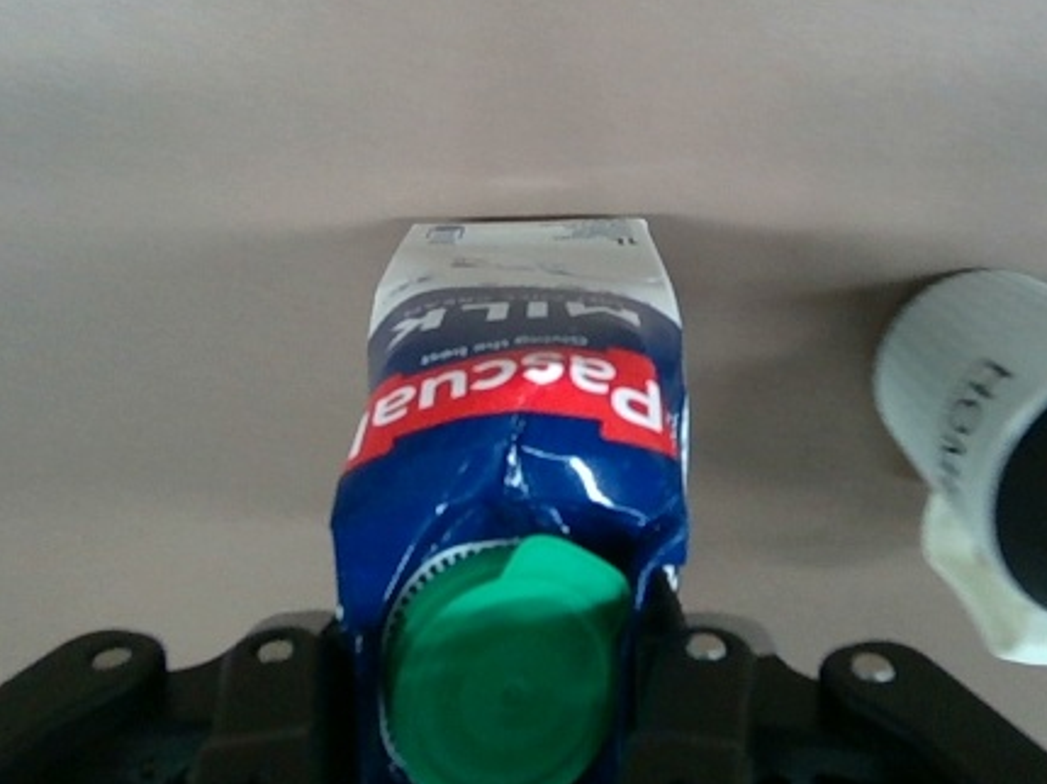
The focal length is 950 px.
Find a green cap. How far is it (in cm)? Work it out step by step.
Position in the image: (497, 670)
Endpoints: (385, 676), (614, 676)
Apparent span = 614 - 385 = 229 px
True span: about 2.9 cm
Distance from the camera = focal length * true span / apparent span = 950 * 2.9 / 229 = 12.0 cm
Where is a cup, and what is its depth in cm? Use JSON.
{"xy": [997, 371], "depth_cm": 25.9}
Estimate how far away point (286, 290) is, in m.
0.33
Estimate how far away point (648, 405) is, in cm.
14.5
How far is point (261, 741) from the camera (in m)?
0.09
